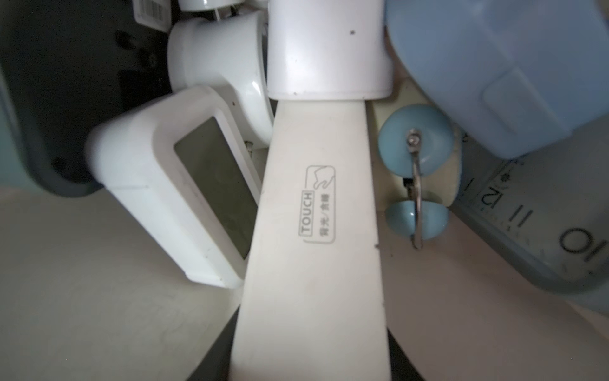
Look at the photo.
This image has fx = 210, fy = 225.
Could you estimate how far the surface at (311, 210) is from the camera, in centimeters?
7.7 cm
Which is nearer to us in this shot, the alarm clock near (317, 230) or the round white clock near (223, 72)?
The alarm clock
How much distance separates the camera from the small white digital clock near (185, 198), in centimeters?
7.6 cm
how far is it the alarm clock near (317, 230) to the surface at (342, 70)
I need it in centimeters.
5.7 cm
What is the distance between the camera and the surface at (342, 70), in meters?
0.081 m
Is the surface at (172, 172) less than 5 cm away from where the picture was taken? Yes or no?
No
